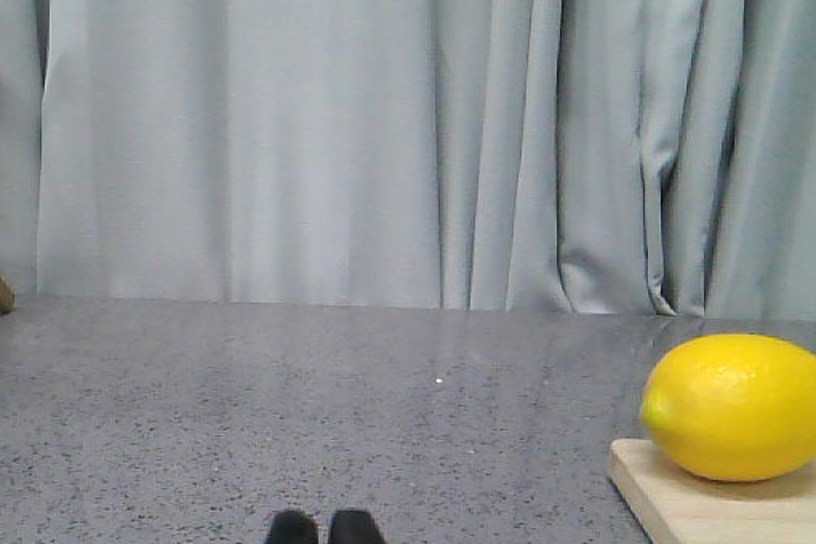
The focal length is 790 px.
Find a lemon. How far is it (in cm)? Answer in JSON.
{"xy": [736, 407], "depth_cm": 32.2}
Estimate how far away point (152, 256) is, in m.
0.712
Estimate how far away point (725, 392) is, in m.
0.326
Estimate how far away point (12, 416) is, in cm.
45.2
